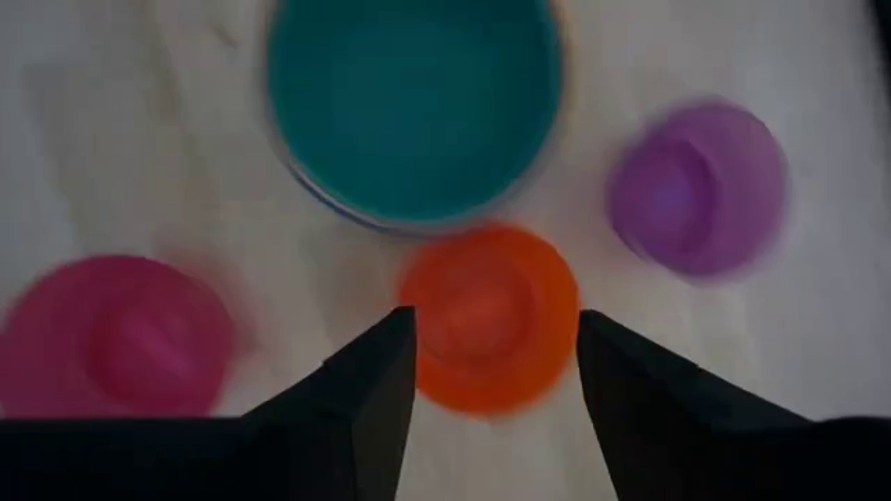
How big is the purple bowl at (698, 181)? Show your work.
Physical span ≈ 11.2 cm
Opposite edges: (646, 135), (762, 251)
Span in the image = √((762 − 646)² + (251 − 135)²) = 164 px
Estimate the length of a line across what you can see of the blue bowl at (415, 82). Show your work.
Physical span ≈ 14.3 cm
Opposite edges: (270, 116), (554, 116)
Span in the image = 554 − 270 = 284 px
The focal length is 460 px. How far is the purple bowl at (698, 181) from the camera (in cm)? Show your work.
Distance = focal length × physical span ÷ span in the image = 460 × 11.2 ÷ 164 = 31.4 cm
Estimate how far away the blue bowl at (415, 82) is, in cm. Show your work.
Distance = focal length × physical span ÷ span in the image = 460 × 14.3 ÷ 284 = 23.2 cm
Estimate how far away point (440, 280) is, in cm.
31.3
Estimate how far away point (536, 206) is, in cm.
32.4
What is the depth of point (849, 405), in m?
0.358
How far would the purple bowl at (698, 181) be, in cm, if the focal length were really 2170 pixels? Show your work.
Distance = focal length × physical span ÷ span in the image = 2170 × 11.2 ÷ 164 = 148.2 cm
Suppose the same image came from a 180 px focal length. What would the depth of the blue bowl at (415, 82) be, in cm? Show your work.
Distance = focal length × physical span ÷ span in the image = 180 × 14.3 ÷ 284 = 9.1 cm
